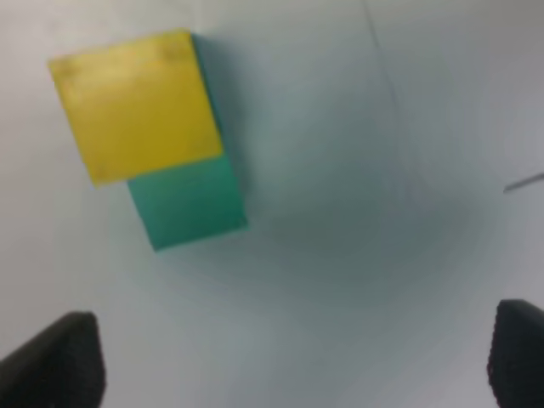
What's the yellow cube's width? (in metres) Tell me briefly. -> Probably around 0.046 m.
